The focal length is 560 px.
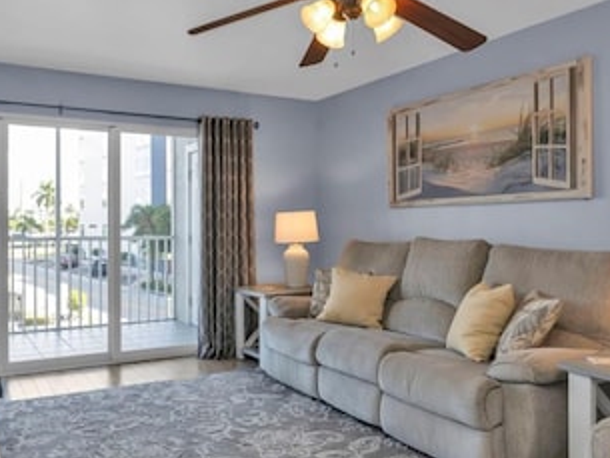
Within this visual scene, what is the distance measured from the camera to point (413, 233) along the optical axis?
15.3 ft

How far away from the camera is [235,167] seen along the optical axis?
5.11 metres

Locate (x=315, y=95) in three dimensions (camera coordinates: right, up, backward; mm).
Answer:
(60, 1289, -5485)

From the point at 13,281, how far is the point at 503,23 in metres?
4.17

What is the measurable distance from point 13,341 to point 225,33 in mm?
3331

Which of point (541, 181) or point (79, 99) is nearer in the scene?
point (541, 181)

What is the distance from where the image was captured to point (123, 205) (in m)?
4.79

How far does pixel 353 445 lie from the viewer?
3.11 meters

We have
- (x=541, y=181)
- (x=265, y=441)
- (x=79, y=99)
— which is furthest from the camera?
(x=79, y=99)

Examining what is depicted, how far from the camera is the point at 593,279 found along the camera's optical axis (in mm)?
3204

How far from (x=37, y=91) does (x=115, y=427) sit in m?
2.70

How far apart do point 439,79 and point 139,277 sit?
10.3 feet

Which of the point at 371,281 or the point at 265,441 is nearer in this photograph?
the point at 265,441

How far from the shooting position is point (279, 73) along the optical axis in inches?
183

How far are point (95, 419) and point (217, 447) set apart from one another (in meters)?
0.86

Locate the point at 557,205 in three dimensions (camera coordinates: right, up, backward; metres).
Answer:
(1.50, 0.15, -3.69)

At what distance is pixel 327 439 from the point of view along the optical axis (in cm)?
318

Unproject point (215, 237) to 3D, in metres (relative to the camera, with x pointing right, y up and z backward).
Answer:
(-0.83, -0.07, -5.00)

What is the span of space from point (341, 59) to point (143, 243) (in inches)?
95.1

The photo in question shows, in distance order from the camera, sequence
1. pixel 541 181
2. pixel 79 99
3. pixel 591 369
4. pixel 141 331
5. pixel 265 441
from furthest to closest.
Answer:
pixel 141 331
pixel 79 99
pixel 541 181
pixel 265 441
pixel 591 369

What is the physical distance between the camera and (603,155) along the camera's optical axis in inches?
136

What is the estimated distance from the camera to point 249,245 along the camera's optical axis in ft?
17.0

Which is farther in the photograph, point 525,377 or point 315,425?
point 315,425
